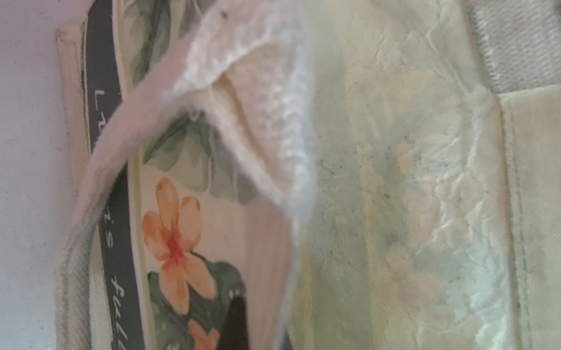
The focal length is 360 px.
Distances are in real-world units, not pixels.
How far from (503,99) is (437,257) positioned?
3.15 inches

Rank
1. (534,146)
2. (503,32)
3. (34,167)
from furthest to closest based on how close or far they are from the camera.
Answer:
(34,167), (534,146), (503,32)

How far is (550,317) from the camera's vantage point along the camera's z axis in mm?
184

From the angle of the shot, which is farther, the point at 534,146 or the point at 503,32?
the point at 534,146

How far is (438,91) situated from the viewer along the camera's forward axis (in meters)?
0.182

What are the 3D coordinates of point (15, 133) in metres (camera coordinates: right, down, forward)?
(-0.184, -0.027, 0.237)

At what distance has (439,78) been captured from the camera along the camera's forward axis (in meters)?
0.179

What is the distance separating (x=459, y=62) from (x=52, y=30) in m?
0.269

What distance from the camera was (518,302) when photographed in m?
0.190

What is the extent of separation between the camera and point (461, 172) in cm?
19.0

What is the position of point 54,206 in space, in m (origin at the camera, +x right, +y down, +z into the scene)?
(-0.161, 0.020, 0.252)

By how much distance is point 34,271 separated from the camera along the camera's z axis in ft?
0.809

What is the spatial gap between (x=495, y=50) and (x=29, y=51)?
286 mm

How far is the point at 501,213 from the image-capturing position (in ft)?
0.617

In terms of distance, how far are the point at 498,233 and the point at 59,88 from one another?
287mm

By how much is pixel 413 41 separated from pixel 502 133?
57mm

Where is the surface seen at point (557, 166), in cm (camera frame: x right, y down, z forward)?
(12.0, -0.5, 17.1)

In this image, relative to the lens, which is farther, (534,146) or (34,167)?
(34,167)

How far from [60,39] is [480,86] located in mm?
272

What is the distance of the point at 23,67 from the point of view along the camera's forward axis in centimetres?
23.7

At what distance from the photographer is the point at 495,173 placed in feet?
0.606

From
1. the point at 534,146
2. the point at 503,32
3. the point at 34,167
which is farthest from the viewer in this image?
the point at 34,167
